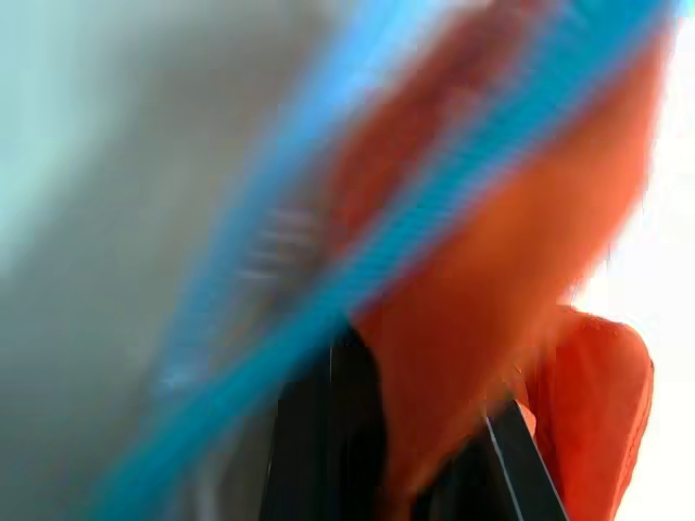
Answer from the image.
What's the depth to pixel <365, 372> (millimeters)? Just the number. 64
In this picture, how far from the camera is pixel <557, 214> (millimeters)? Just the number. 67
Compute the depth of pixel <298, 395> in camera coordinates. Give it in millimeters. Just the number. 62
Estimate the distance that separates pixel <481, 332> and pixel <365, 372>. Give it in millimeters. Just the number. 18
